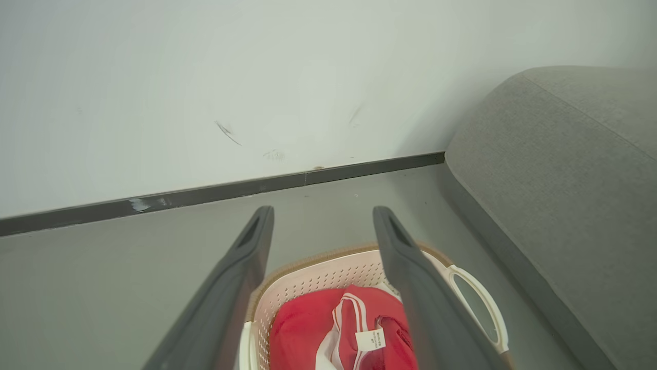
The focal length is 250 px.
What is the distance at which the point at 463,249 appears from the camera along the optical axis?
0.526 m

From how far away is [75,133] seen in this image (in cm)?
37.2

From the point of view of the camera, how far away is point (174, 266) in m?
0.428

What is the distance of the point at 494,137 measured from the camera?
17.49 inches

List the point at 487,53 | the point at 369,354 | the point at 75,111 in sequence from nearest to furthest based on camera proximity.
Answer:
the point at 369,354 → the point at 75,111 → the point at 487,53

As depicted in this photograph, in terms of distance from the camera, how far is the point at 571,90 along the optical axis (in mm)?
362

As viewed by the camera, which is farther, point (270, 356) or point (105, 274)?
point (105, 274)

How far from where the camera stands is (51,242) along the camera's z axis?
42.1cm

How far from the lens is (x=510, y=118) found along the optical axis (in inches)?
16.41

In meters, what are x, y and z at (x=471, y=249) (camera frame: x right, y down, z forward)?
(0.309, 0.155, 0.528)

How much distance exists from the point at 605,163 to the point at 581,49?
1.417 feet

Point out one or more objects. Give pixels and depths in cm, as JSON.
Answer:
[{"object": "seat", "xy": [564, 180], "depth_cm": 34.7}, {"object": "clothing", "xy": [303, 334], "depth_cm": 30.4}, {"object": "basket", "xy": [318, 275], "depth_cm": 34.7}]

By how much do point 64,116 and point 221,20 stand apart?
276mm

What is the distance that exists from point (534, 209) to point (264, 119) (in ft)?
1.570

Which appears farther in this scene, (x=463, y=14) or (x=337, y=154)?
(x=337, y=154)

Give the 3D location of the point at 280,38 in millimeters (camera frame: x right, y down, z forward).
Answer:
(-68, -202, 362)

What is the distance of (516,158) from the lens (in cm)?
40.9

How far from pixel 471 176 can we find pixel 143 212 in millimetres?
659
